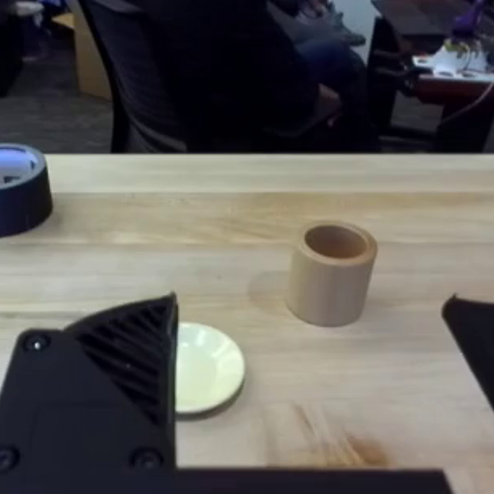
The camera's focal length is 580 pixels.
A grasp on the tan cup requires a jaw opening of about 2 inches.
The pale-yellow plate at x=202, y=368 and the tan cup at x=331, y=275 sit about 4 inches from each other.
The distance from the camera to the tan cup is 16 inches.
